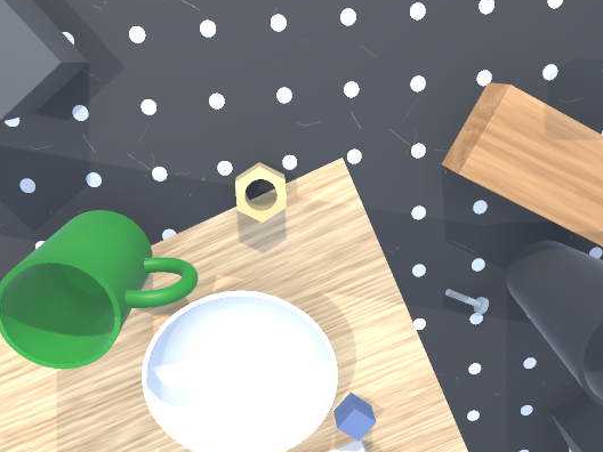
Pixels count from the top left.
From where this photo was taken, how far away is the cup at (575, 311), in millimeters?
about 304 millimeters
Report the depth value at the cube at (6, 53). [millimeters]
about 286 millimeters
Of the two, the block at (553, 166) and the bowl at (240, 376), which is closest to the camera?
the block
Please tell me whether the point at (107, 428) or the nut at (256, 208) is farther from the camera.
the point at (107, 428)
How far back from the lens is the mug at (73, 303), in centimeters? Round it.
about 36 centimeters
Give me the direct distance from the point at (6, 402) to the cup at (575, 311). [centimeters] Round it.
about 39 centimeters
